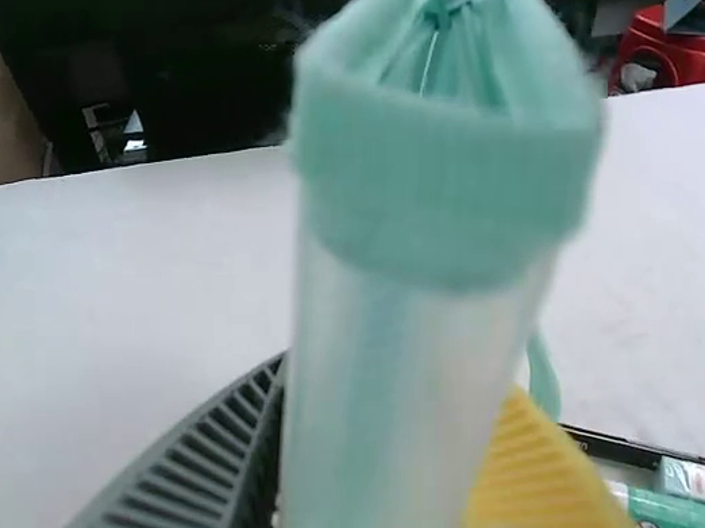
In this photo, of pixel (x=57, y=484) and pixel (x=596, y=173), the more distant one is pixel (x=596, y=173).
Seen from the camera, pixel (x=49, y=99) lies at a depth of 123 cm.
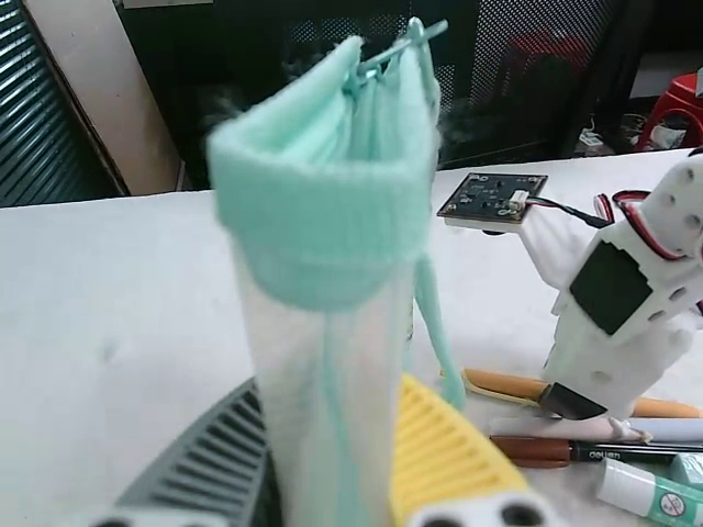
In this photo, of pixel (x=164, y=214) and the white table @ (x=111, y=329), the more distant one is pixel (x=164, y=214).
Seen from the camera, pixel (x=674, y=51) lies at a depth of 151 cm.
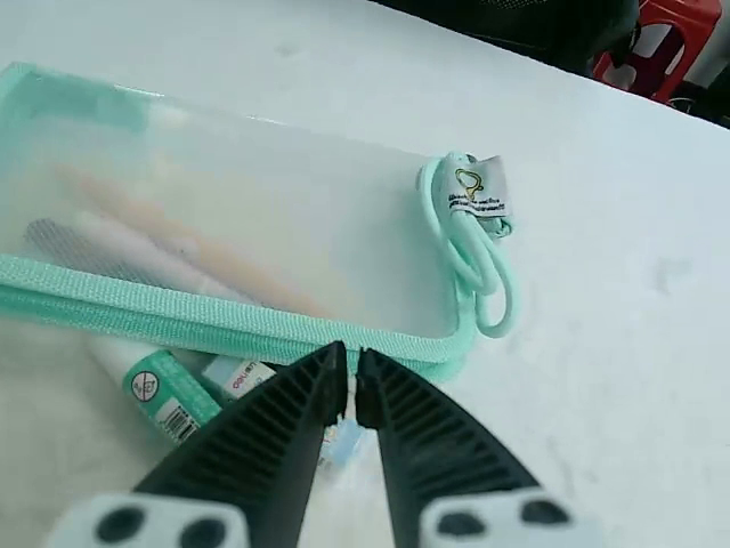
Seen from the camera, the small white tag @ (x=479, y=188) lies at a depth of 22 cm.
